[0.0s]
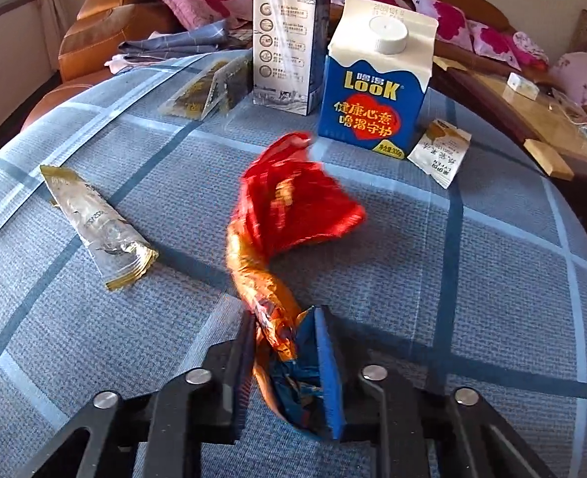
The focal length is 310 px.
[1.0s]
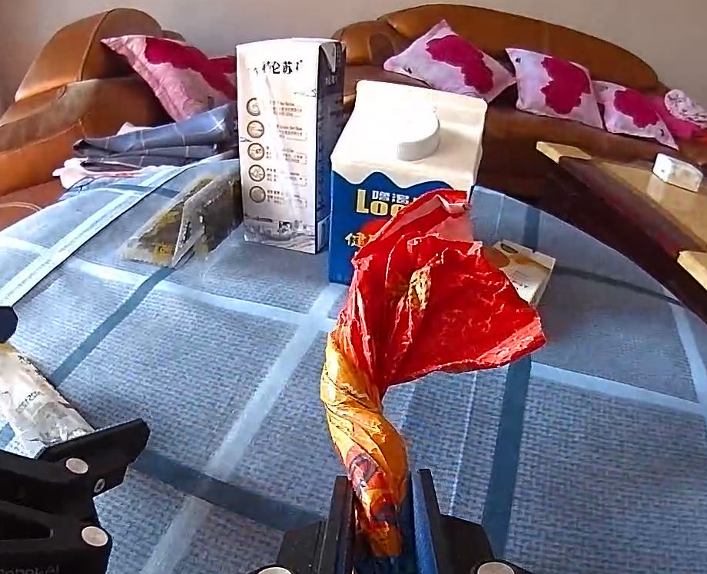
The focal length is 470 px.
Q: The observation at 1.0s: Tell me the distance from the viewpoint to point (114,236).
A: It's about 305 millimeters away.
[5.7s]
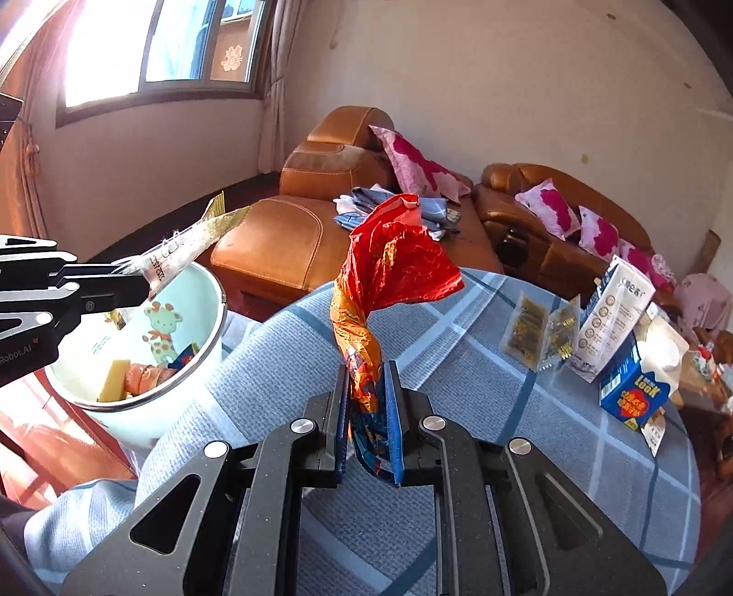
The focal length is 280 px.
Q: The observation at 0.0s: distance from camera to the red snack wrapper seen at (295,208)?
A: 145 millimeters or so.
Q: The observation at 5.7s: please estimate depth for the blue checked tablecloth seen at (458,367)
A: Roughly 222 millimeters from the viewpoint.
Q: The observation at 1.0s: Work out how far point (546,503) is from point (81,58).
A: The distance is about 1579 millimeters.
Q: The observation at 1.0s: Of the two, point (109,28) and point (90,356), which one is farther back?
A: Farther: point (109,28)
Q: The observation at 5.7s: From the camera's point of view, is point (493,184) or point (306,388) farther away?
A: Point (493,184), it's more distant.
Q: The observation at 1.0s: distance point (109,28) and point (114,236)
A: About 1480 millimeters apart.
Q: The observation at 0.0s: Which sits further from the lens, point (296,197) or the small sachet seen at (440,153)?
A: The small sachet seen at (440,153) is further away.
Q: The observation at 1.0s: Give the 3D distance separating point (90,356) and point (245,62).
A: It comes to 179 millimeters.
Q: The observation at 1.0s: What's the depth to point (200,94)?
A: Roughly 1345 millimeters from the viewpoint.
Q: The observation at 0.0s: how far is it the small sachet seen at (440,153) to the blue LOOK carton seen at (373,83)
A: Roughly 71 millimeters.
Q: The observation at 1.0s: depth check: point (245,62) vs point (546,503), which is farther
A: Point (245,62), I'd say.
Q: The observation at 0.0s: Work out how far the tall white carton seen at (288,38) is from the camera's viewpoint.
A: The tall white carton seen at (288,38) sits about 202 millimeters away.
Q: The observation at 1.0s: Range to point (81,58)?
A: About 1163 millimeters from the camera.
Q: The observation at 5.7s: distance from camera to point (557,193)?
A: About 1681 millimeters from the camera.
